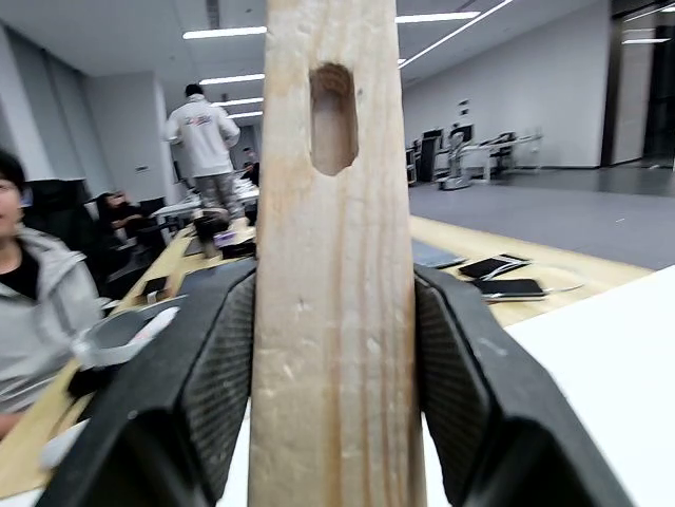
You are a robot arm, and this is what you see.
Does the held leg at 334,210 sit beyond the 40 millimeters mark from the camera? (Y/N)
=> Y
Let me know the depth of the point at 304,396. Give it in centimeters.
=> 7.2 centimeters, roughly.
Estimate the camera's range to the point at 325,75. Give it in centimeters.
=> Approximately 9.1 centimeters.
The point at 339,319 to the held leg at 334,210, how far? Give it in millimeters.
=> About 28 millimeters apart.
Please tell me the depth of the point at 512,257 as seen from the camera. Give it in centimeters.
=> 83.5 centimeters.
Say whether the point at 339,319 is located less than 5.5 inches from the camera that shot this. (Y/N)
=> Y
